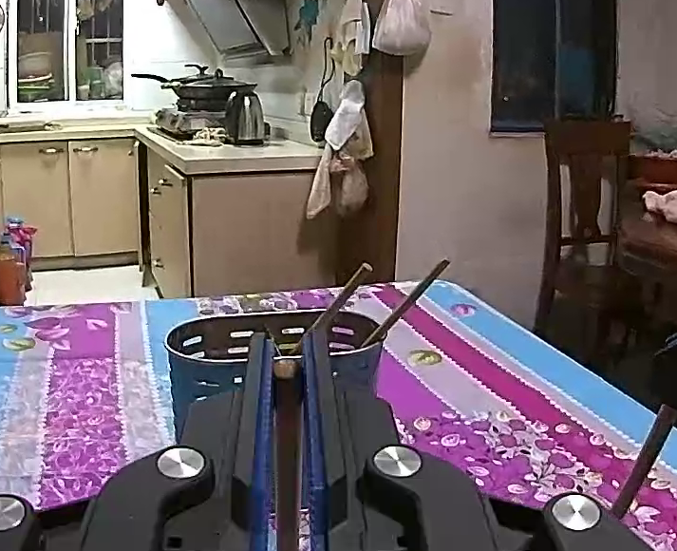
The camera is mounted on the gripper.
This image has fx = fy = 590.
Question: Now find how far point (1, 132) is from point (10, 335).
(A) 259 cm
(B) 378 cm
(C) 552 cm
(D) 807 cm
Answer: A

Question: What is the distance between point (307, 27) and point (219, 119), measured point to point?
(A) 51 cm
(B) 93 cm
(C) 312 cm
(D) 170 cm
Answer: A

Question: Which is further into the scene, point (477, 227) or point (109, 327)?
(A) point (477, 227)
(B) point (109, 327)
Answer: A

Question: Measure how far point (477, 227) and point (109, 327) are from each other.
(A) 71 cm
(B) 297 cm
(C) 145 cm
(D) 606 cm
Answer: C

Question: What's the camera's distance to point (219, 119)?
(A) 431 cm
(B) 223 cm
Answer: B

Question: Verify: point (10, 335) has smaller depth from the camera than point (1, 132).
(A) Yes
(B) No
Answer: A

